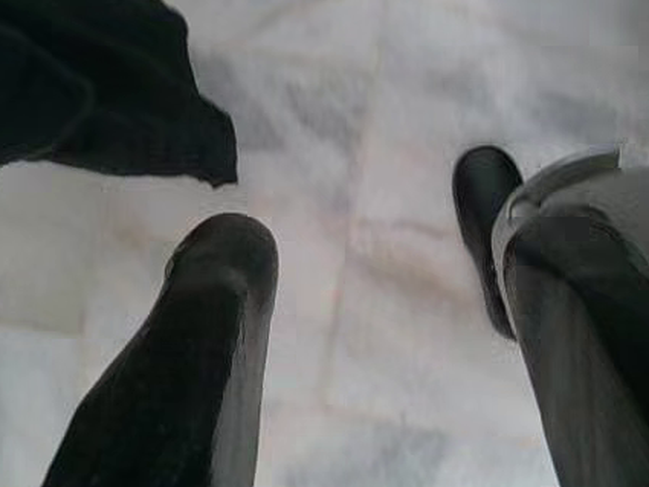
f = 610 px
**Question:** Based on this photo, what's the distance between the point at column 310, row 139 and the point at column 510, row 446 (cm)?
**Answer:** Around 36.1cm, point to point.

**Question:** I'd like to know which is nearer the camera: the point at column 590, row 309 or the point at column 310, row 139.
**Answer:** I'd say the point at column 590, row 309.

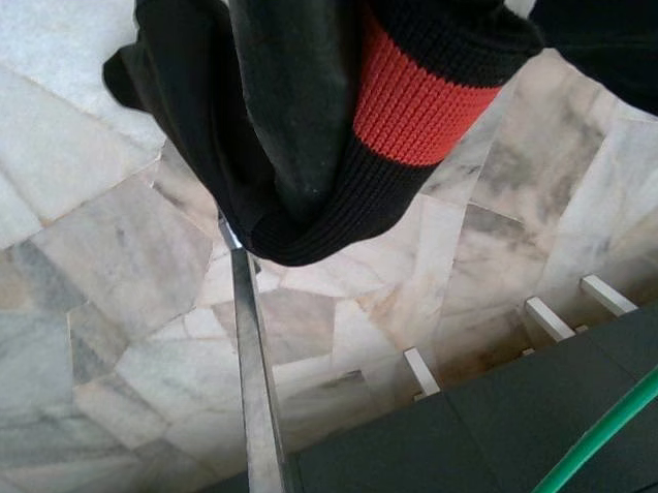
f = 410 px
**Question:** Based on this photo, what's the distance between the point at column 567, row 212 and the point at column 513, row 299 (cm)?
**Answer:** Around 27.2cm, point to point.

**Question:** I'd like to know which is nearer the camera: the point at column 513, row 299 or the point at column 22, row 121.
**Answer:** I'd say the point at column 22, row 121.

